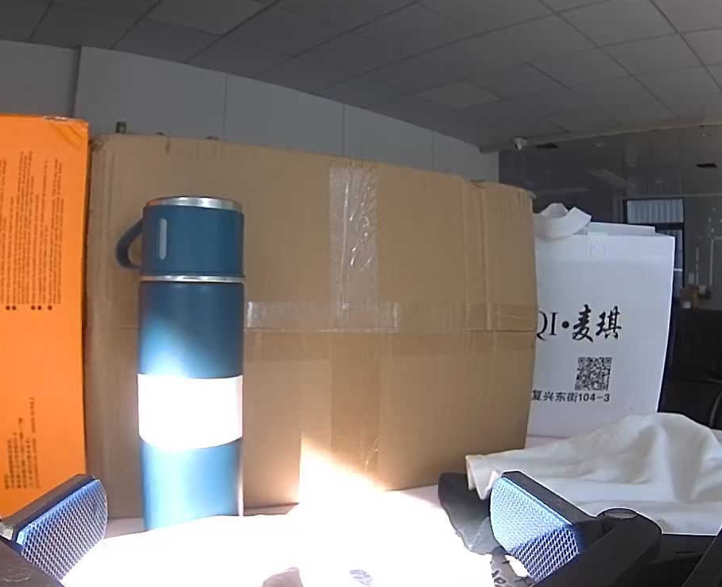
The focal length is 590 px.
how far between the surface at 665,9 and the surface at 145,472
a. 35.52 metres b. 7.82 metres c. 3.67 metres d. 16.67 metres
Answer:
c
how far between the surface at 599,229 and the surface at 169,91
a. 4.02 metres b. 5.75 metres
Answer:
a
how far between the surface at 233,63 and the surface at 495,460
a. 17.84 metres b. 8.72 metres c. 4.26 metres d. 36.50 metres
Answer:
c
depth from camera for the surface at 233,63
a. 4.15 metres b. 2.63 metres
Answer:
a
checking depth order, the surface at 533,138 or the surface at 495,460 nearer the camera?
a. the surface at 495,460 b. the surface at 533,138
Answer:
a
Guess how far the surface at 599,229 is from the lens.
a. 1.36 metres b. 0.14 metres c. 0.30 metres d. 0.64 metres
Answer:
d
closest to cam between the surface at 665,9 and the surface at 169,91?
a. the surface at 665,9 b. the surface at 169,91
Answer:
a
